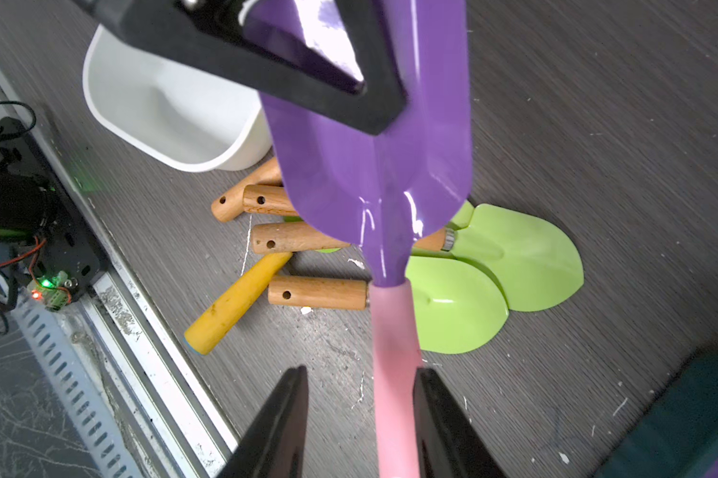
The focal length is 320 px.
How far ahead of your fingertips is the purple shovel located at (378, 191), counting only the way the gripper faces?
~1.9 inches
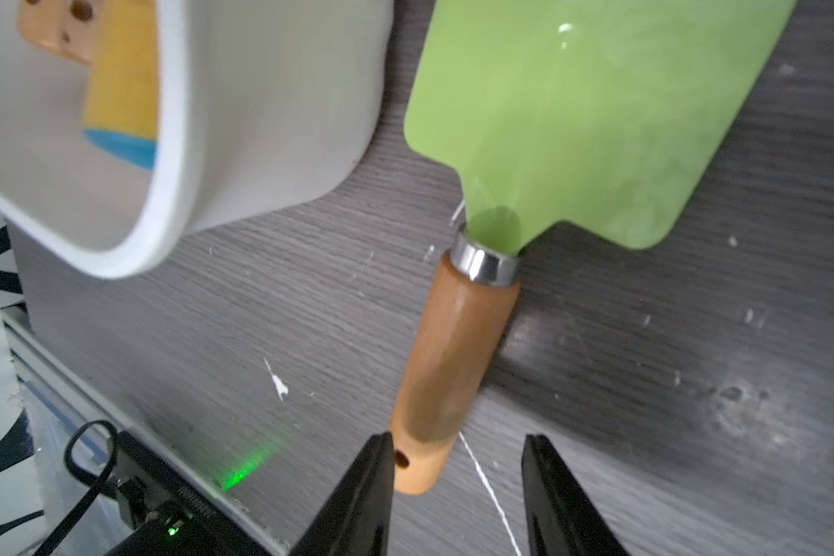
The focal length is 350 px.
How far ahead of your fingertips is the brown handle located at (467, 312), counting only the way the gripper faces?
~0.4 inches
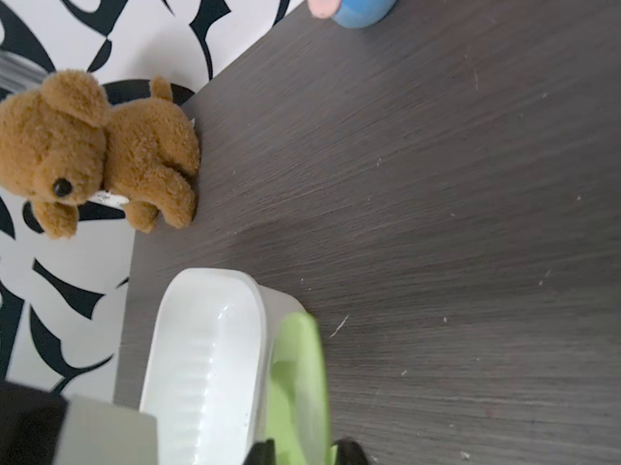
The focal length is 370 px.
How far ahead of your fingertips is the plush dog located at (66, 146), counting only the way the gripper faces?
~13.0 inches
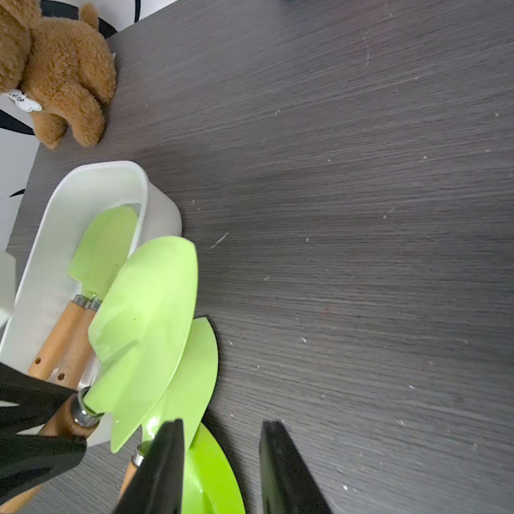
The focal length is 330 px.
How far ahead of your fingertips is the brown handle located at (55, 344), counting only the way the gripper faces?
~8.0 inches
